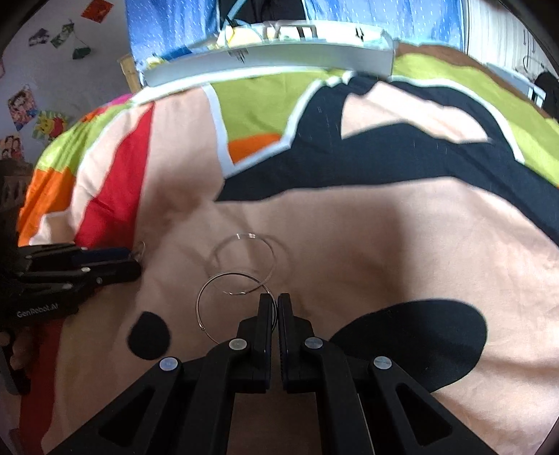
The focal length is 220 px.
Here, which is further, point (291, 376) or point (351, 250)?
point (351, 250)

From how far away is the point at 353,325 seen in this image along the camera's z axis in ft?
0.363

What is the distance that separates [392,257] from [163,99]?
32.0 cm

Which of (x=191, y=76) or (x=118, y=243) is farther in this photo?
(x=191, y=76)

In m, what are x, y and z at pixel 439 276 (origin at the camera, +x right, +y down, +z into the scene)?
(0.094, 0.026, 0.103)

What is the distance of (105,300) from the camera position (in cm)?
13.0

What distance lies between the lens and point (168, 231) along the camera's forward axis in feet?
0.550

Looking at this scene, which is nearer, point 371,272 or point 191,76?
point 371,272

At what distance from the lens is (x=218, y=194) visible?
0.181m

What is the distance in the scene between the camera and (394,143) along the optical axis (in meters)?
0.138

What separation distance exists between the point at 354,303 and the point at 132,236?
7.86 inches

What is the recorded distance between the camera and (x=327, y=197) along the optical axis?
148 mm

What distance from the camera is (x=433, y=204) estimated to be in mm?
120

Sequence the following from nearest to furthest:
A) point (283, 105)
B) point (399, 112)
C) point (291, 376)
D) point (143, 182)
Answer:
point (291, 376)
point (399, 112)
point (283, 105)
point (143, 182)

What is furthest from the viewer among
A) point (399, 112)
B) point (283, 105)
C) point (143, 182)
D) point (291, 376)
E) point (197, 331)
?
point (143, 182)

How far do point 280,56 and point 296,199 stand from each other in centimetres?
16.6

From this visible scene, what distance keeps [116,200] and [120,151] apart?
0.077 meters

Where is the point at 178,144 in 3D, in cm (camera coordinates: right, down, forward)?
(-10.9, -9.2, 21.4)

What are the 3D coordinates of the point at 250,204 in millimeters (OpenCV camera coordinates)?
(-22, -18, 168)

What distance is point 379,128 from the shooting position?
0.143m

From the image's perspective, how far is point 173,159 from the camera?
21.2 cm

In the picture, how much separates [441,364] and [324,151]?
16.0 centimetres

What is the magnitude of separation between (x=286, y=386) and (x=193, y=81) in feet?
1.028
